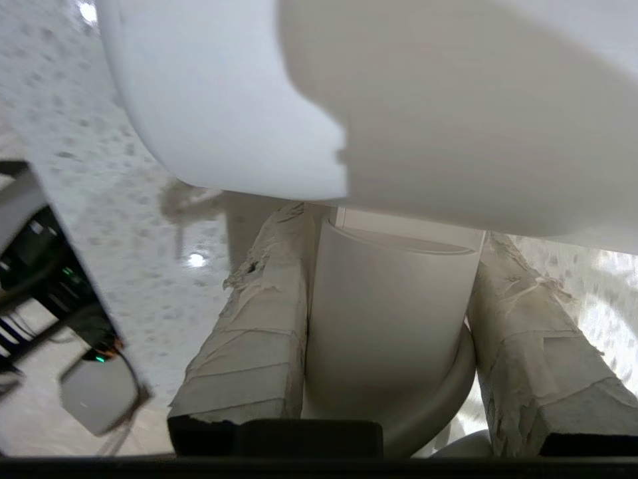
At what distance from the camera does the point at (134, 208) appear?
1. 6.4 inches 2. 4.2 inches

1.

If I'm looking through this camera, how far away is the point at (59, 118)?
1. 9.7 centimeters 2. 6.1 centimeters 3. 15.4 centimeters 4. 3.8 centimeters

3.

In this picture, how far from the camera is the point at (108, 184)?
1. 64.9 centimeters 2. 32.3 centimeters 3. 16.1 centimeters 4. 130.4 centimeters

3.

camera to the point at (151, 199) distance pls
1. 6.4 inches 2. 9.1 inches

1.

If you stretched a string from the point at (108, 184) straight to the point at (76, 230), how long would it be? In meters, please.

0.023 meters

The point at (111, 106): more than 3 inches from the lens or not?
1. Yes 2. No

1.

